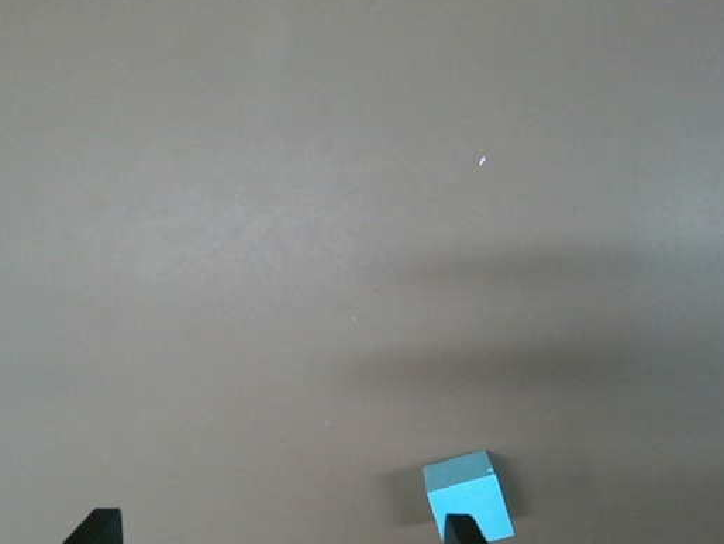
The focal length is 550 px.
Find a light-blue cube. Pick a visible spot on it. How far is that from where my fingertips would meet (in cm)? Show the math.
Where the fingertips would meet: pixel (284, 542), depth ≈ 16.4 cm
Light-blue cube: pixel (462, 484), depth ≈ 47.4 cm
Forward = object depth − fingertip depth = 47.4 − 16.4 = 31.0 cm
Right of the fingertips ≈ 13.6 cm
Down from the fingertips ≈ 6.7 cm
Distance = √(forward² + right² + down²) = √(31.0² + 13.6² + 6.7²) = 34.5 cm
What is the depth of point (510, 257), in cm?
49.4
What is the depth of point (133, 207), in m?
0.535
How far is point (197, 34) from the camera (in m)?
0.501
